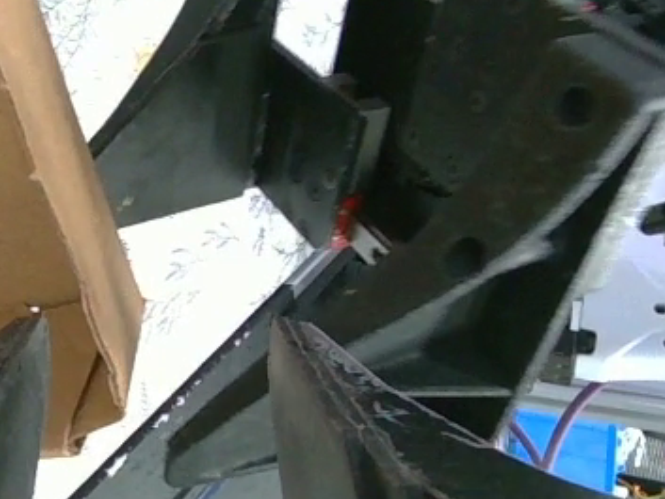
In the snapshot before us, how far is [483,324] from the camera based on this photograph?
0.189 meters

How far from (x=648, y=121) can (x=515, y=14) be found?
40 millimetres

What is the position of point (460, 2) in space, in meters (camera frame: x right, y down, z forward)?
(0.026, -0.053, 0.182)

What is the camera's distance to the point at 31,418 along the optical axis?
0.113 meters

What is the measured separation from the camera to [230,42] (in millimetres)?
227

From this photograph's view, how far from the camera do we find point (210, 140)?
0.245 m

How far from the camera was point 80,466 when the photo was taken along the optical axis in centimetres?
32.2

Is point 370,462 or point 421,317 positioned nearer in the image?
point 370,462

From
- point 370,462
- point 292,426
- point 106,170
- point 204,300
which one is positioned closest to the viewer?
point 370,462

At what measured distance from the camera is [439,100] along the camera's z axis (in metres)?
0.194

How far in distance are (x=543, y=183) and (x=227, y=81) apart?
4.40 inches

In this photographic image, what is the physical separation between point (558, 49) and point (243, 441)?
3.89 inches

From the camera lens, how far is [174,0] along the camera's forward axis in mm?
363

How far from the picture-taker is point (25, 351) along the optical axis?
0.374 feet

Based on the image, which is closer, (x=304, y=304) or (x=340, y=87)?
(x=340, y=87)

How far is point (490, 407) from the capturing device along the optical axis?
194 mm

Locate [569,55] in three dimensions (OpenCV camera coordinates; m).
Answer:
(0.040, -0.034, 0.150)

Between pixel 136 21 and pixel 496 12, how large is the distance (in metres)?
0.207

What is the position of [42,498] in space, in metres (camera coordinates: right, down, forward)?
(-0.113, 0.098, 0.303)

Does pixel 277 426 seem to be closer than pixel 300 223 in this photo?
Yes

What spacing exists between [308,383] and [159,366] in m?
0.273

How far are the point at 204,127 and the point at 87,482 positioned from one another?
17.2cm

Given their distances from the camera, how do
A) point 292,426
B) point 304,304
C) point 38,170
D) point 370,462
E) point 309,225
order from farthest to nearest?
1. point 304,304
2. point 309,225
3. point 38,170
4. point 292,426
5. point 370,462
